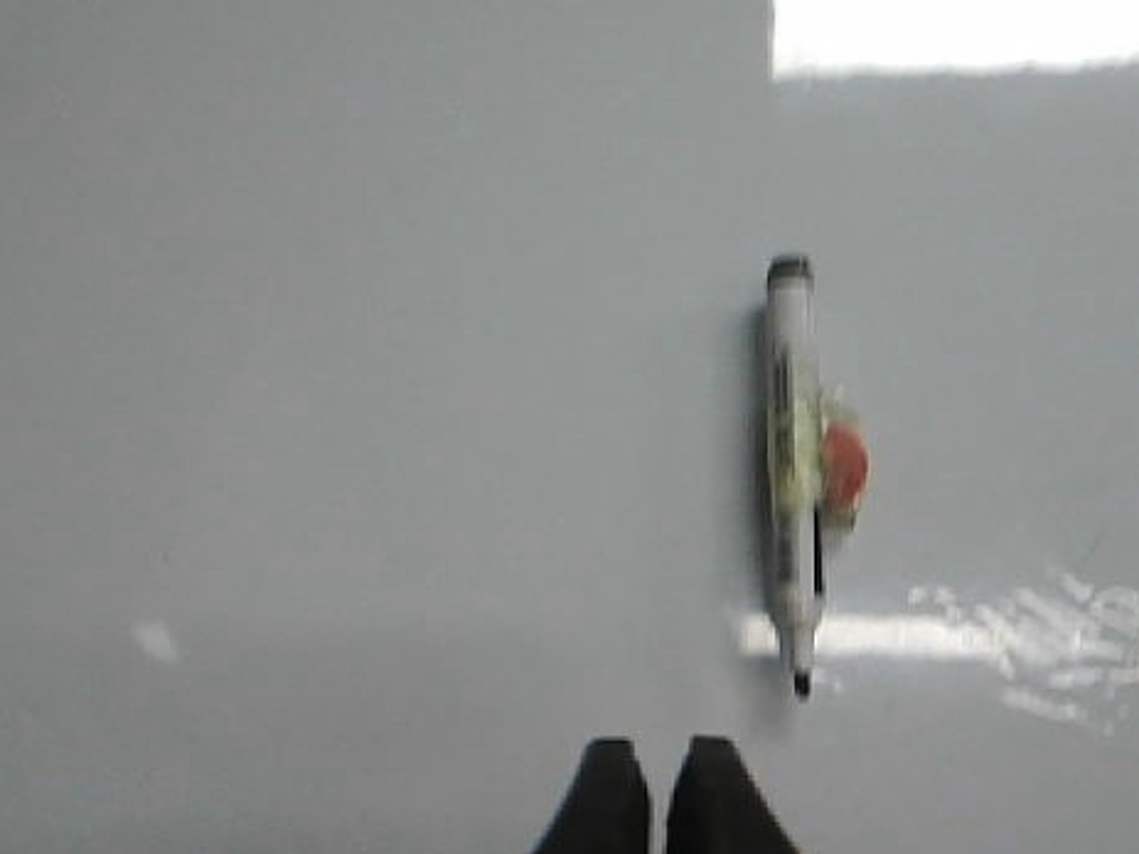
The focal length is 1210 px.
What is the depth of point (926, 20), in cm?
41.0
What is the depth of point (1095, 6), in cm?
41.0
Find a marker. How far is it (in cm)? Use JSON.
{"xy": [790, 284], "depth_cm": 37.0}
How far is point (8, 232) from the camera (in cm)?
39.9
